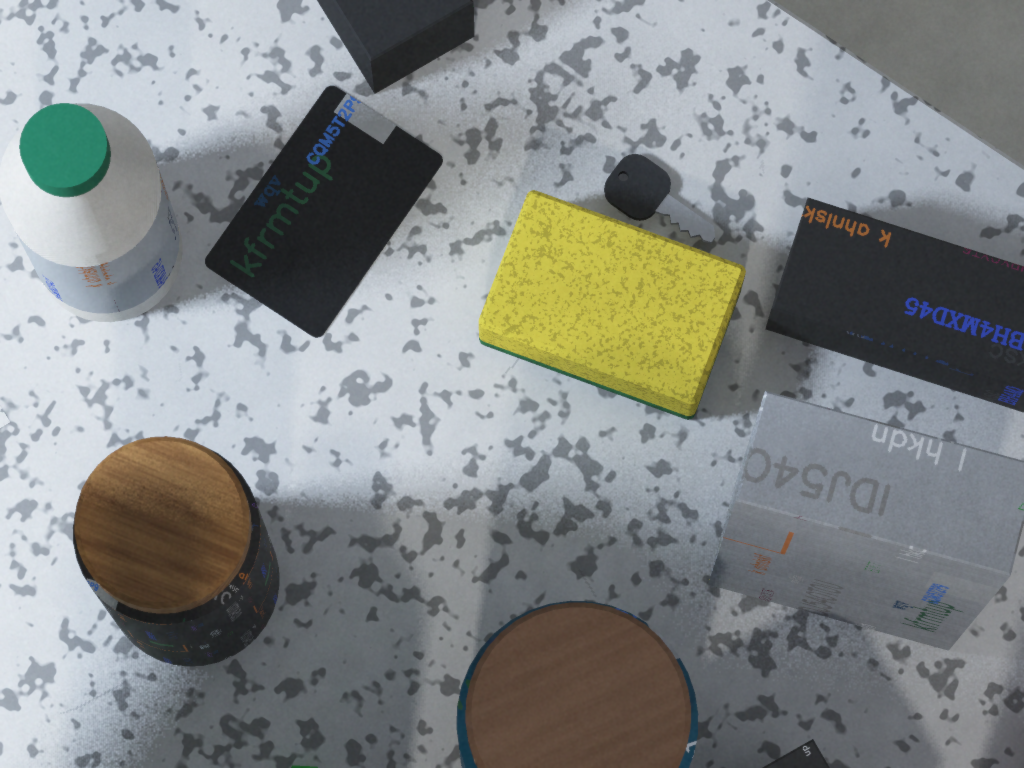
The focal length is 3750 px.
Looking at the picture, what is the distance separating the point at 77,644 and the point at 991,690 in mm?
340

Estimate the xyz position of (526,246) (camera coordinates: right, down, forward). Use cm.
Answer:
(0.5, -5.1, 139.1)

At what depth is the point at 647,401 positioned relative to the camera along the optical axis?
1.404 m

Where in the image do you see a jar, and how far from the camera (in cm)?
[176, 550], 126.4 cm

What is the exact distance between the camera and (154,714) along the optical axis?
54.63 inches

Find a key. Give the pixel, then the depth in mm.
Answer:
[651, 196], 1425 mm

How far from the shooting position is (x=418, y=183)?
1429mm

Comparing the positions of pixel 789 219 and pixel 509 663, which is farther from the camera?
pixel 789 219

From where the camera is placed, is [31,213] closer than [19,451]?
Yes

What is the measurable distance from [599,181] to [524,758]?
27.6cm

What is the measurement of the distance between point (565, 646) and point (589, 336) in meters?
0.169

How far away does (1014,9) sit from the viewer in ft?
7.693

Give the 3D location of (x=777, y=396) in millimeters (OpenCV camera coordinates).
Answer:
(87, 4, 1230)

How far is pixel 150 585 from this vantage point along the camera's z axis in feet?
4.139

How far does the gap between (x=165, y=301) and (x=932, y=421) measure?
0.293 metres

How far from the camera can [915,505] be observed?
1.223m

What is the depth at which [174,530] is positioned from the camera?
1266 mm

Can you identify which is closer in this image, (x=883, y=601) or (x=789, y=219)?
(x=883, y=601)

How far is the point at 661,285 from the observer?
138.8 cm
